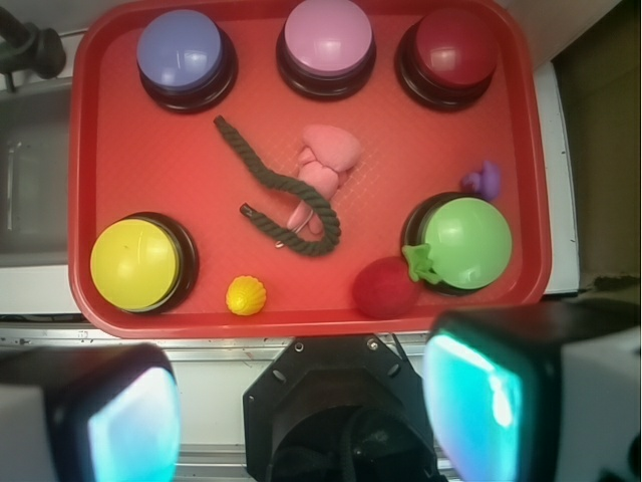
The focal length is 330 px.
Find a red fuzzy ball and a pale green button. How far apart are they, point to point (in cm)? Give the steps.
Red fuzzy ball: at (387, 286), depth ≈ 26.3 cm
Pale green button: at (470, 241), depth ≈ 25.6 cm
Gap in the image plane ≈ 7.4 cm
Depth gap = 26.3 − 25.6 = 0.7 cm
Distance = √(gap in the image plane² + depth gap²) = √(7.4² + 0.7²) = 7.4 cm
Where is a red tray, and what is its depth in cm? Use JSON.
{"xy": [110, 162], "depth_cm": 28.9}
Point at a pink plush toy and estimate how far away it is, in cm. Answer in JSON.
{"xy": [329, 155], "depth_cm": 26.0}
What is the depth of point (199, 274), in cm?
28.6
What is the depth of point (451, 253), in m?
0.255
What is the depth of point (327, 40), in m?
0.261
